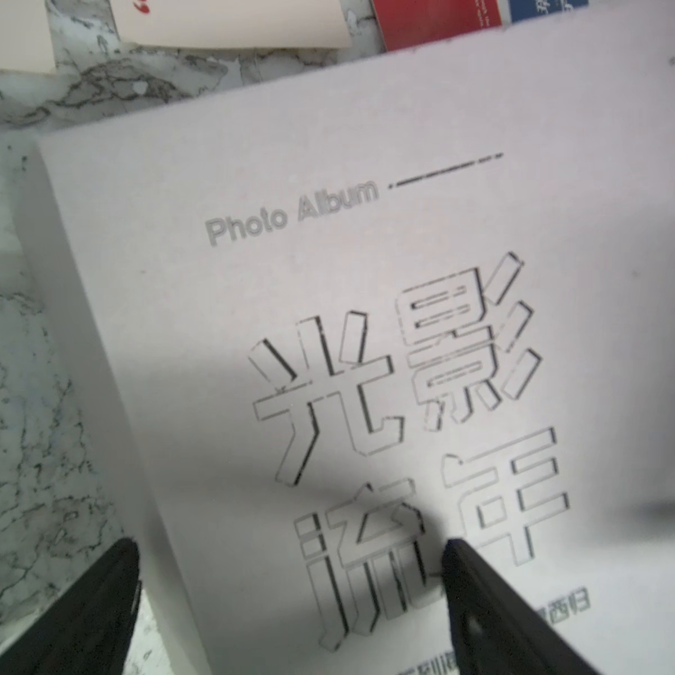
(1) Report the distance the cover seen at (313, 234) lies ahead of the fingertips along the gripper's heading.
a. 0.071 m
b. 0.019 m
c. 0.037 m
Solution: b. 0.019 m
